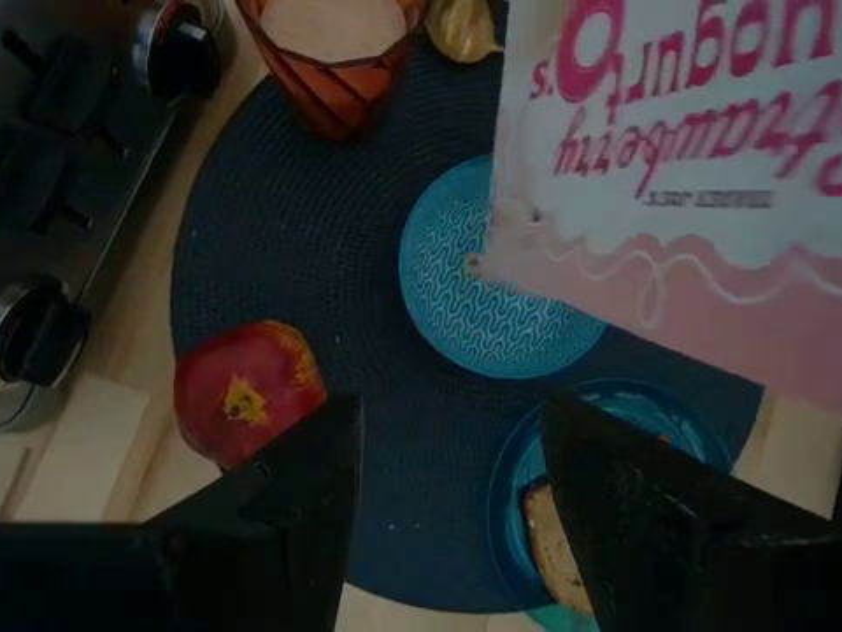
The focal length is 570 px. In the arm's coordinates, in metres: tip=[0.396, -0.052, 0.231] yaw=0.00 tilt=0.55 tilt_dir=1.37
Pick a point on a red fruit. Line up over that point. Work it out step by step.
Red fruit: at (248, 390)
Where the gripper would land: (378, 428)
Gap right in the picture ~ -0.064 m
Gap up in the picture ~ 0.016 m
Picture right, in the arm's axes = (cos(yaw), sin(yaw)) = (cos(0.00), sin(0.00)) = (1.000, 0.000)
Picture up, in the arm's axes = (-sin(yaw), cos(yaw)) = (0.000, 1.000)
Move = gap right * picture right + gap up * picture up = -0.064 * (1.000, 0.000) + 0.016 * (0.000, 1.000) = (-0.064, 0.016) m
Goal = tip + move = (0.396, -0.052) + (-0.064, 0.016) = (0.332, -0.036) m
Length of the move = sqrt((-0.064)**2 + 0.016**2) = 0.066 m
Lined up to begin with (within 0.02 m)? 0.066 >= 0.02, so no
